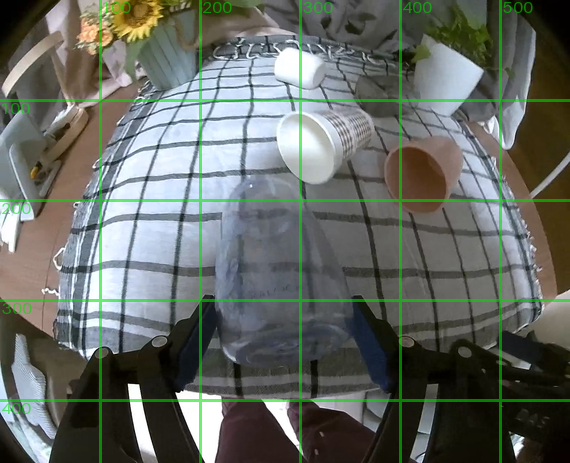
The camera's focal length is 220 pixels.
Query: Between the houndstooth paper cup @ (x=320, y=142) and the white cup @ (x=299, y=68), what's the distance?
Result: 19.9cm.
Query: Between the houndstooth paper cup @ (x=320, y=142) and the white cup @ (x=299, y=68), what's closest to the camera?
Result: The houndstooth paper cup.
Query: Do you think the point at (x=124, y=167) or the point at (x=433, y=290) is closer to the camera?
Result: The point at (x=433, y=290).
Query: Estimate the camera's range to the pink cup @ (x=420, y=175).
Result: 20.3cm.
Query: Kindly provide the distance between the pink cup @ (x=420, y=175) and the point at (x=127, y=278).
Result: 32.5cm.
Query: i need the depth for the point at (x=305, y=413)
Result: 47.6cm.
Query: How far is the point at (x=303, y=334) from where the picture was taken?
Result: 8.9cm.
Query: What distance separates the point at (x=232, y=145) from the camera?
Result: 23.3cm.
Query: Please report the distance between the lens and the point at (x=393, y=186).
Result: 20.4cm.
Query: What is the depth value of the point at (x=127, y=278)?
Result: 17.0cm.
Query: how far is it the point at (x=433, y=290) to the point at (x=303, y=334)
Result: 15.7cm.
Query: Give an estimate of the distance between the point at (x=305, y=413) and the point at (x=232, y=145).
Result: 65.7cm.
